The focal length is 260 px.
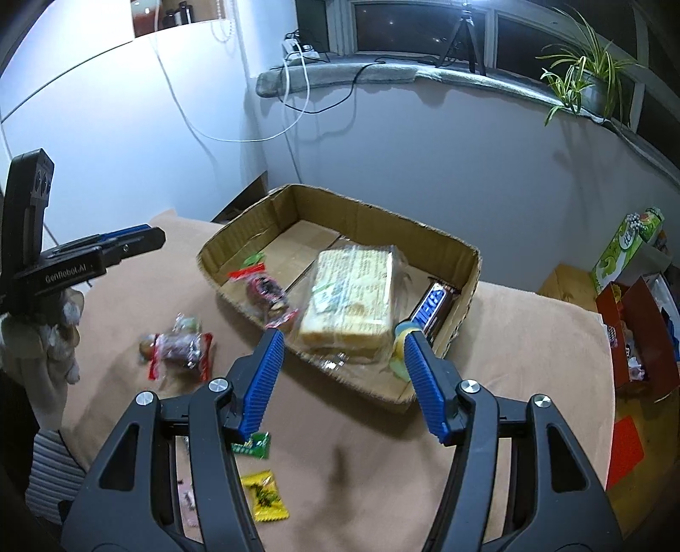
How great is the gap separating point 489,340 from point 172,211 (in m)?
0.620

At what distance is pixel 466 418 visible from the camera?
0.210ft

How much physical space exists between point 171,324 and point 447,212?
0.668 metres

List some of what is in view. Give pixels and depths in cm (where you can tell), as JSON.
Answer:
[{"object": "cardboard box", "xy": [425, 237], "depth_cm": 26.6}, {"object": "yellow candy", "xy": [264, 494]}, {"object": "bread pack", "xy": [349, 292], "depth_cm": 24.0}]

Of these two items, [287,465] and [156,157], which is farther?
[156,157]

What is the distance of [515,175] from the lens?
1.637 feet

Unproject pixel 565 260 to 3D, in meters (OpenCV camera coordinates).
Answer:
(0.676, -0.024, 0.577)

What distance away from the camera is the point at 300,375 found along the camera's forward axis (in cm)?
23.1

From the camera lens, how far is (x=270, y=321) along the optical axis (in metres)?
0.240

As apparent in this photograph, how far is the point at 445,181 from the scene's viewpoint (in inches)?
23.52

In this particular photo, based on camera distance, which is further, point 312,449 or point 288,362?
point 288,362

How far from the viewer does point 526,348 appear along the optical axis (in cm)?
22.0

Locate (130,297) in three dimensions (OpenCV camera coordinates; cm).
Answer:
(-32.6, 4.5, 30.6)

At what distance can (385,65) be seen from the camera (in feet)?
1.468

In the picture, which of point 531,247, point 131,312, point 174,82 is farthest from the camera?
point 531,247

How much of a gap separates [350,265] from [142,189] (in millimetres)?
475

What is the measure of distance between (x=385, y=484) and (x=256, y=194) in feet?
2.876

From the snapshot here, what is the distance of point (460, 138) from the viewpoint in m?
0.505
